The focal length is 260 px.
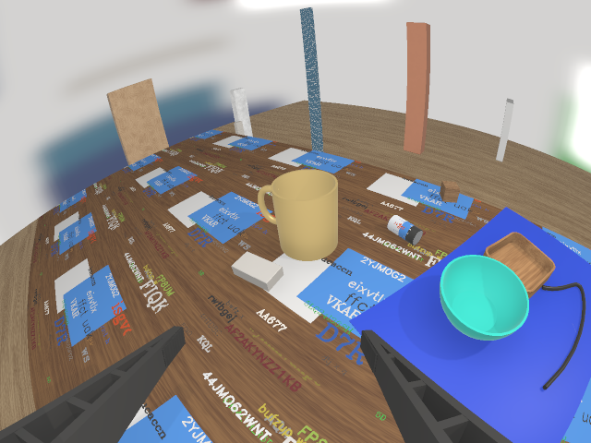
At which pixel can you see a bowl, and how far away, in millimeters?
[483, 297], 261 millimeters

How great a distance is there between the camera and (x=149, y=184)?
0.642 meters

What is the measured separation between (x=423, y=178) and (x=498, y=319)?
2.366 m

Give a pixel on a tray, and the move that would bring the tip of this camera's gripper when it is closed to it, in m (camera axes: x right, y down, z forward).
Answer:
(523, 260), offset (0.359, -0.001, 0.170)

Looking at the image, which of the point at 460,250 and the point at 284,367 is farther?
the point at 460,250

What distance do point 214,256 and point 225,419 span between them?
0.241 m

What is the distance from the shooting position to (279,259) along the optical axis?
1.204ft

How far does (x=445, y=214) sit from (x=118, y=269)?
0.573 meters

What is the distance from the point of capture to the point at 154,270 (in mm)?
367

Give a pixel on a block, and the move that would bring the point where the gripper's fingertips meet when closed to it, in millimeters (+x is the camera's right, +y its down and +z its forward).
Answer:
(258, 270), offset (-35, 3, 206)

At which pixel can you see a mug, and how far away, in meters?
(304, 218), 0.317 meters

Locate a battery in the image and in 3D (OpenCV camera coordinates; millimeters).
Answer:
(404, 230), at (158, 13, 358)

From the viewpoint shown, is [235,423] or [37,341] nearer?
[235,423]

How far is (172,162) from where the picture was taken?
751 millimetres

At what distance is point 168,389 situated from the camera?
216mm

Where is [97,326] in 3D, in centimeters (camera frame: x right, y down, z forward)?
(-28.0, 14.8, 27.9)

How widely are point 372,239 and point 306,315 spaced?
160 millimetres

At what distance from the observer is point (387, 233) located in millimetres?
390

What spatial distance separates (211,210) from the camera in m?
0.492

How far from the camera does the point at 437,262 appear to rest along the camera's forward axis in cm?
32.7

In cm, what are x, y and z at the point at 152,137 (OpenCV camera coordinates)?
(-126.4, -74.8, 202.1)
